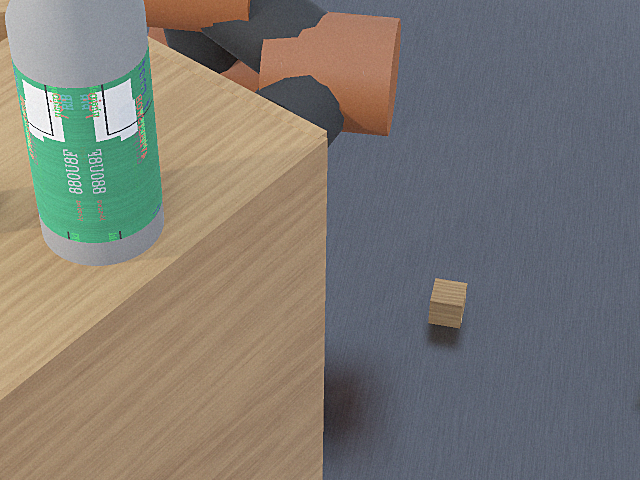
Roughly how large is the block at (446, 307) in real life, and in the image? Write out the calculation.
Real span: about 4.2 cm
Edge pixels: (443, 325), (451, 281)
Apparent span = sqrt((451 - 443)^2 + (325 - 281)^2) = 45 px
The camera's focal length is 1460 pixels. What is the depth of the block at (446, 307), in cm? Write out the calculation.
Distance from the camera = focal length * real span / apparent span = 1460 * 4.2 / 45 = 136.3 cm
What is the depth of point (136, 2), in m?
0.608
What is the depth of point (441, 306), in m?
1.340
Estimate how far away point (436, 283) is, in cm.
135.4
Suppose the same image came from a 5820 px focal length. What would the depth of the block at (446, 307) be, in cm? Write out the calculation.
Distance from the camera = focal length * real span / apparent span = 5820 * 4.2 / 45 = 543.2 cm
